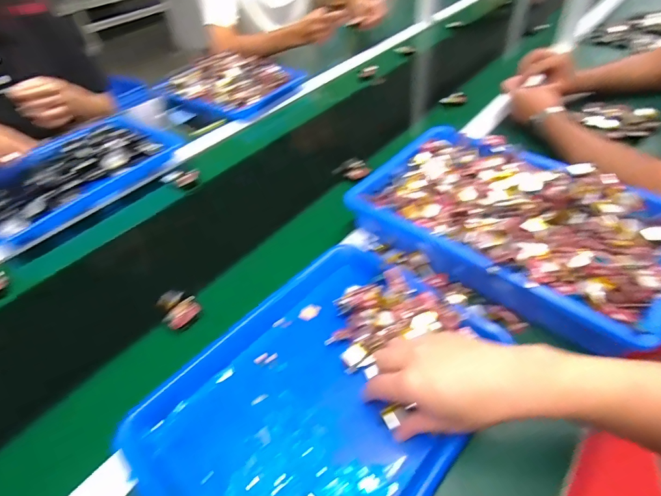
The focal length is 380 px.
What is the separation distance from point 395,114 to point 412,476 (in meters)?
1.440

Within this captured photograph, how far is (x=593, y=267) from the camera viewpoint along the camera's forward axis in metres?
0.395

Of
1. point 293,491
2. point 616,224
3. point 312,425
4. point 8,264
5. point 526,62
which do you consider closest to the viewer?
point 293,491

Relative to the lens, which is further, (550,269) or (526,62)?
(526,62)

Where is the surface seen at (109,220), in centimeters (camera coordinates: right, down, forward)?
(-36.4, -4.6, 64.0)

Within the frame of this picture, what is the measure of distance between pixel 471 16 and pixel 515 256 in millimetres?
1822

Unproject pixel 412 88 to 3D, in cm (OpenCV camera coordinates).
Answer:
(30.8, -59.8, 140.6)

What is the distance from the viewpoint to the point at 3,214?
23.42 inches

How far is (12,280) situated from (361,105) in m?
1.419

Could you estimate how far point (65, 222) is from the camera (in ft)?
1.996

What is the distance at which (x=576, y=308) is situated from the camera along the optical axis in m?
0.366

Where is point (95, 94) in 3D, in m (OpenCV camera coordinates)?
(-0.525, -0.345, 0.868)

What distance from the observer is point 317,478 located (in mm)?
339

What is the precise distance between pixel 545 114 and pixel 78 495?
79.3 centimetres

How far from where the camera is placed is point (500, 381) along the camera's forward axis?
0.281 m

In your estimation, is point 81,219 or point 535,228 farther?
point 81,219

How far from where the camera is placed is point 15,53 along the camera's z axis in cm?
79.9

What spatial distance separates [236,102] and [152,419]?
0.671 metres

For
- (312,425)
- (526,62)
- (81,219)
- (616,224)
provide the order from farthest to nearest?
(526,62), (81,219), (616,224), (312,425)

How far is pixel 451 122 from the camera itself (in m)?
1.434

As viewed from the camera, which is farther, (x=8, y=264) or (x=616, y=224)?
(x=8, y=264)

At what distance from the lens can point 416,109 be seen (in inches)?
57.35

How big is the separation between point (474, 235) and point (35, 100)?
2.767 feet
